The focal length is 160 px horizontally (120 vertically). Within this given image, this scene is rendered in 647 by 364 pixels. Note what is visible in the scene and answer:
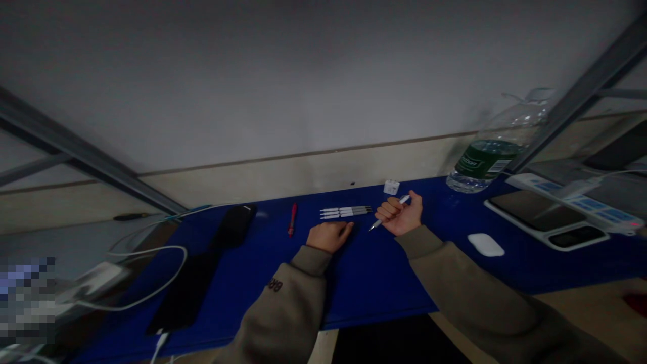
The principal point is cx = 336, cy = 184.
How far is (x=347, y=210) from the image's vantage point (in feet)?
1.536

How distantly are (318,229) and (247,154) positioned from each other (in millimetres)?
297

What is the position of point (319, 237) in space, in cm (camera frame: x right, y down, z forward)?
(-3.7, 15.0, 34.8)

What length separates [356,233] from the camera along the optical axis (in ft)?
1.295

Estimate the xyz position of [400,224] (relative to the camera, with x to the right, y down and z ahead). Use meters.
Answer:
(0.130, 0.109, 0.341)

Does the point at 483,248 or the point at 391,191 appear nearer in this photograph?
the point at 483,248

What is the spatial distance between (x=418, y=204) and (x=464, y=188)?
0.847 feet

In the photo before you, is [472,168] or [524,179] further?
[524,179]

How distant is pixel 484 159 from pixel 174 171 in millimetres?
825

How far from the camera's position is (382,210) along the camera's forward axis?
1.219 ft

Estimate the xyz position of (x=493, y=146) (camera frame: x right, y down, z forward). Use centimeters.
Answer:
(41.4, -13.2, 43.8)

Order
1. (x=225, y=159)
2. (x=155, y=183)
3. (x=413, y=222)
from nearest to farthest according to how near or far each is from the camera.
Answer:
(x=413, y=222) → (x=225, y=159) → (x=155, y=183)

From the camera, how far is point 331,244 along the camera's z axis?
0.342 meters

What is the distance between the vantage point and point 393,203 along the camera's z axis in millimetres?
374

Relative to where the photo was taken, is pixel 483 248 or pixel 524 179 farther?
pixel 524 179

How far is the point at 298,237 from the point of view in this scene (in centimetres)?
41.7

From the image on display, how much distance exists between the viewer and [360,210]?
46.5cm

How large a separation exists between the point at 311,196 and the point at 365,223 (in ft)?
0.717

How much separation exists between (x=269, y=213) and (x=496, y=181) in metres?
0.753

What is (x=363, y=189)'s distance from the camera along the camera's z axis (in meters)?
0.595

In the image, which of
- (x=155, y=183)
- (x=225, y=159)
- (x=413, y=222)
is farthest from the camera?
(x=155, y=183)

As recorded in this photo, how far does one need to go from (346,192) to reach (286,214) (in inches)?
8.56

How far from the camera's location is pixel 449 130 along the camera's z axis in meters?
0.442
